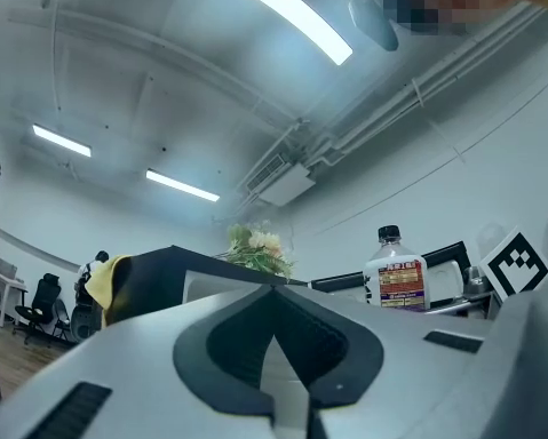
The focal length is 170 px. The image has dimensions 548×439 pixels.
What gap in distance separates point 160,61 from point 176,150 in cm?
140.3

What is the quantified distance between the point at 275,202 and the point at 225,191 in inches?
43.03

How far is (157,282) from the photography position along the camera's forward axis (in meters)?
0.155

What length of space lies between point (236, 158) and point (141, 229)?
7.228 ft

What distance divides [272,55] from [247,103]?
68.8 centimetres

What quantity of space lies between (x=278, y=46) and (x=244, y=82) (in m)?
0.583

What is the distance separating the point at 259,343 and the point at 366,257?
2270 millimetres

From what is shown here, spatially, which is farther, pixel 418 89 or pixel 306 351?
pixel 418 89

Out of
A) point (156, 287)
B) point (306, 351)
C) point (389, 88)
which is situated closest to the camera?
point (306, 351)

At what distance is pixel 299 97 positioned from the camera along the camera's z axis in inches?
74.81

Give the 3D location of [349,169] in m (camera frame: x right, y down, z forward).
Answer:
(1.153, -0.743, 2.410)

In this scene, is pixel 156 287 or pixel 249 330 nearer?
pixel 249 330

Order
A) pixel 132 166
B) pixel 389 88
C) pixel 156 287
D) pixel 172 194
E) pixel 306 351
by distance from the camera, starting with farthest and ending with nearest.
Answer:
pixel 172 194 → pixel 132 166 → pixel 389 88 → pixel 156 287 → pixel 306 351

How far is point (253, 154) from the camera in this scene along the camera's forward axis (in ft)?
9.028

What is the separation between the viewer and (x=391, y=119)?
1.567 metres

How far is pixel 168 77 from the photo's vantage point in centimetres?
145.6

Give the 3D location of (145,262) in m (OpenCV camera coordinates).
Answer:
(-0.148, 0.053, 0.174)

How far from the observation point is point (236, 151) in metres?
2.644

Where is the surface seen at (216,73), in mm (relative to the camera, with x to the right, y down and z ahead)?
(-687, -1691, 1543)

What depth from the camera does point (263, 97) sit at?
72.00 inches

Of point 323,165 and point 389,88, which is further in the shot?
point 323,165

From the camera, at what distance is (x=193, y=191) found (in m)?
2.584

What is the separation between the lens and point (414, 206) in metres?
1.647
